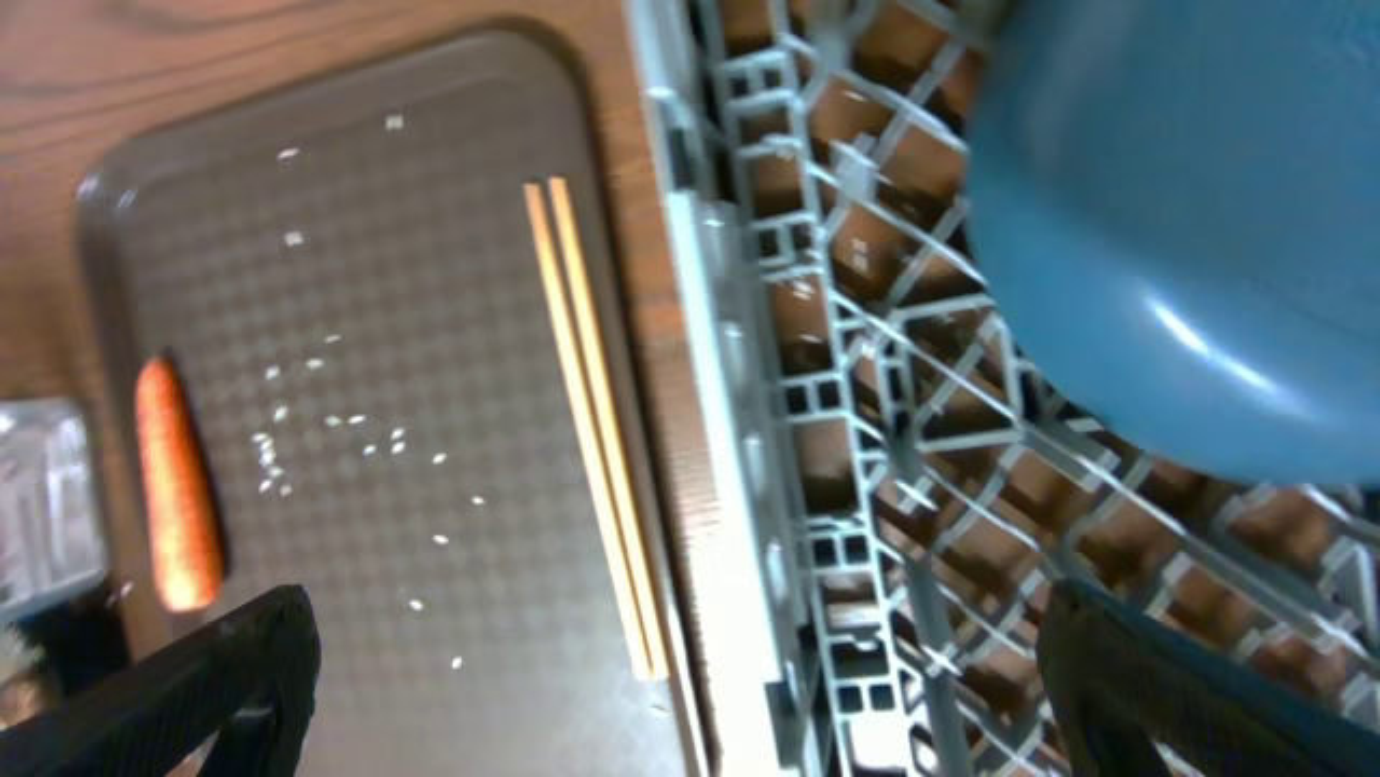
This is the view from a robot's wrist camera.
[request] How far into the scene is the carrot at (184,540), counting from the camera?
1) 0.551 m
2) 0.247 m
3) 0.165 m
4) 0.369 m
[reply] 4)
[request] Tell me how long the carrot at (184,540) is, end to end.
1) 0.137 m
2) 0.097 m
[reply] 1)
